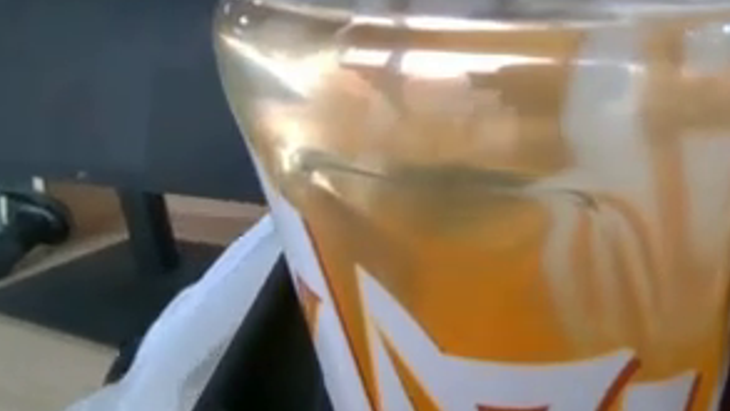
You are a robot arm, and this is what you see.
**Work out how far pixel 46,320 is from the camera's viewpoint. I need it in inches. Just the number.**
27.8

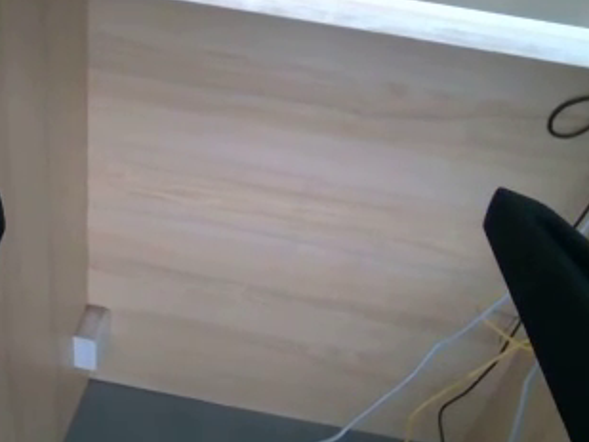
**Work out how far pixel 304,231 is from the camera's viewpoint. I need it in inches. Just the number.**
37.3

